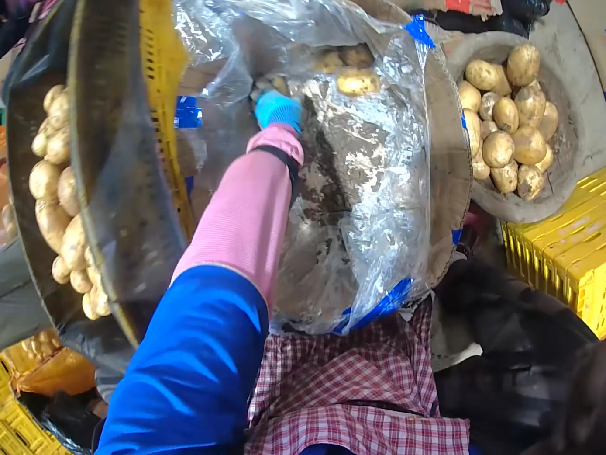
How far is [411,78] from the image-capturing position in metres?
0.293

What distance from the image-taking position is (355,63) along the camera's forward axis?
1.405ft

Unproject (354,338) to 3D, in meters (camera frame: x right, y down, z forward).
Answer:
(0.099, 0.214, 0.480)

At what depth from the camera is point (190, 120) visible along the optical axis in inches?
13.58

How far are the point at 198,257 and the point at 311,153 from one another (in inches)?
15.59

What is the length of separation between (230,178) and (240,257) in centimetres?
11.9

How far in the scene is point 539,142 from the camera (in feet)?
1.089

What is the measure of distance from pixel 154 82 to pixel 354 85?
352 millimetres

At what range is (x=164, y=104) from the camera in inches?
13.63

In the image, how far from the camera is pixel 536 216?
1.234 ft

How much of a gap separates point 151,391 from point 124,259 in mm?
168

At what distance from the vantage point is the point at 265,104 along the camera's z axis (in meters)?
0.460

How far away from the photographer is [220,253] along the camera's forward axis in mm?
227

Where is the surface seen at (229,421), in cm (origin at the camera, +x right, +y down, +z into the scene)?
(-4.8, 12.8, 13.8)

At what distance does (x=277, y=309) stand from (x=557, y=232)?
513 mm

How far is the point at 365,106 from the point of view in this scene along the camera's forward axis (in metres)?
0.481

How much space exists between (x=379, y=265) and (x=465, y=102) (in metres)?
0.344

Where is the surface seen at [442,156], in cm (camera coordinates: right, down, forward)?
(20.5, -10.5, 34.9)
